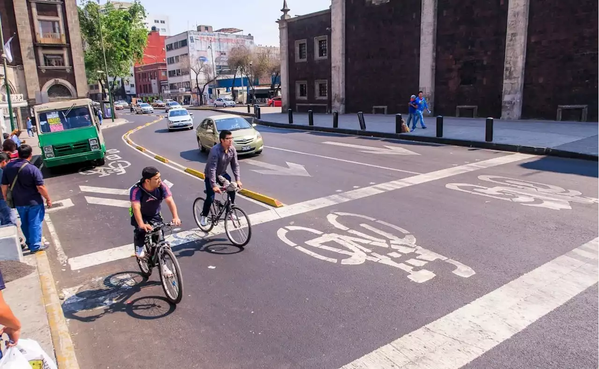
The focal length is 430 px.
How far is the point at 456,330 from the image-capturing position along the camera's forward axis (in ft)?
13.9

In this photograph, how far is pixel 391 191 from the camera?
9672mm

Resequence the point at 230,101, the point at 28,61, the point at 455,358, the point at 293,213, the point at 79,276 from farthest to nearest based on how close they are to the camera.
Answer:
the point at 230,101
the point at 28,61
the point at 293,213
the point at 79,276
the point at 455,358

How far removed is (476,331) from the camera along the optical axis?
4.20 m

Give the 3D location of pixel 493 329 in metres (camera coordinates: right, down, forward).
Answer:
(1.91, 1.43, 4.23)

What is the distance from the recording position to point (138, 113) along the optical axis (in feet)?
198

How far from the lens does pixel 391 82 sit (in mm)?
30734

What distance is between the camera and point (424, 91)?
27.9m

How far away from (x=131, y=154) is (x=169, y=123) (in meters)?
9.63

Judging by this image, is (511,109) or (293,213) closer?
(293,213)

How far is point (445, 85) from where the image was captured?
26953mm

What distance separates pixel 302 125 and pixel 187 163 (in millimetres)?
13465

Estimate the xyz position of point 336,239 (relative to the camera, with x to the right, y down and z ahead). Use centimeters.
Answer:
(60, 88, 686)

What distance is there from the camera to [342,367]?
3766 mm

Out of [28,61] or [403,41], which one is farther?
[28,61]

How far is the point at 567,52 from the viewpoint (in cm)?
2120

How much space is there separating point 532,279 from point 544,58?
20883 mm

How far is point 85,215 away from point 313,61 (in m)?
31.1

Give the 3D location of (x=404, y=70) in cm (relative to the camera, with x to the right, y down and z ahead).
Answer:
(722, -785, 2959)

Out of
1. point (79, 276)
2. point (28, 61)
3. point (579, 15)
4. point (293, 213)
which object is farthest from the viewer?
point (28, 61)

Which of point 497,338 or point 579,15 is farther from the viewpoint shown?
point 579,15

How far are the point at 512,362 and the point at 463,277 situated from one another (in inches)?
66.8

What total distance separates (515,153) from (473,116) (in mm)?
12145
